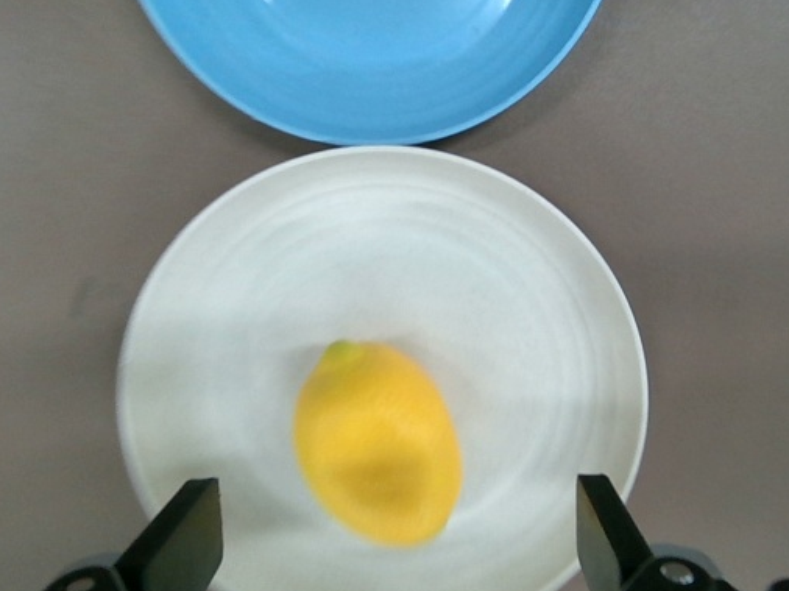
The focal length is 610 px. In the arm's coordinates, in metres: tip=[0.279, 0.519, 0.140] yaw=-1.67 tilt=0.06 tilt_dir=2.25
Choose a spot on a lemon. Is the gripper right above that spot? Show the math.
Lemon: pixel (375, 435)
Going straight down, the gripper lands at: (425, 349)
Error right in the image ≈ -0.019 m
Error up in the image ≈ -0.024 m
Image right, in the arm's axes = (cos(yaw), sin(yaw)) = (cos(-1.67), sin(-1.67)) = (-0.099, -0.995)
Image up, in the arm's axes = (-sin(yaw), cos(yaw)) = (0.995, -0.099)
Move = error right × image right + error up × image up = -0.019 × (-0.099, -0.995) + (-0.024) × (0.995, -0.099) = (-0.022, 0.021) m
Goal = tip + move = (0.279, 0.519) + (-0.022, 0.021) = (0.257, 0.540) m
Distance to move = √((-0.022)² + 0.021²) = 0.030 m
Lined up (within 0.02 m)? 0.030 ≥ 0.02, so no
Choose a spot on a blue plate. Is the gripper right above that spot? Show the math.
Blue plate: pixel (353, 16)
Going straight down, the gripper lands at: (425, 349)
Error right in the image ≈ -0.031 m
Error up in the image ≈ 0.155 m
Image right, in the arm's axes = (cos(yaw), sin(yaw)) = (cos(-1.67), sin(-1.67)) = (-0.099, -0.995)
Image up, in the arm's axes = (-sin(yaw), cos(yaw)) = (0.995, -0.099)
Move = error right × image right + error up × image up = -0.031 × (-0.099, -0.995) + 0.155 × (0.995, -0.099) = (0.157, 0.015) m
Goal = tip + move = (0.279, 0.519) + (0.157, 0.015) = (0.436, 0.534) m
Distance to move = √(0.157² + 0.015²) = 0.158 m
Lined up (within 0.02 m)? 0.158 ≥ 0.02, so no
